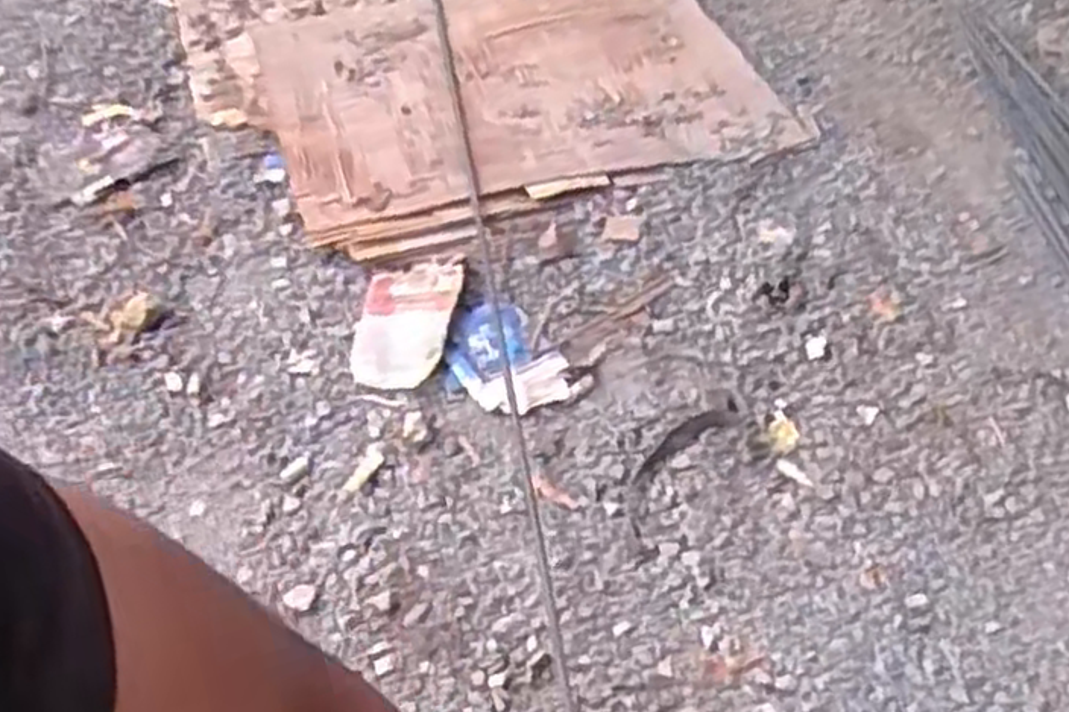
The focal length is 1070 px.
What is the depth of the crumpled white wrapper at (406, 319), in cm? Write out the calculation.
Opposite edges: (426, 261), (387, 394)
Physical span: about 11.0 cm
Apparent span = sqrt((426 - 387)^2 + (394 - 261)^2) = 139 px
Depth = focal length * physical span / apparent span = 1070 * 11.0 / 139 = 84.7 cm
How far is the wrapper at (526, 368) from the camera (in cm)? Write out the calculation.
Opposite edges: (473, 305), (566, 403)
Physical span: about 10.5 cm
Apparent span = sqrt((566 - 473)^2 + (403 - 305)^2) = 135 px
Depth = focal length * physical span / apparent span = 1070 * 10.5 / 135 = 83.2 cm
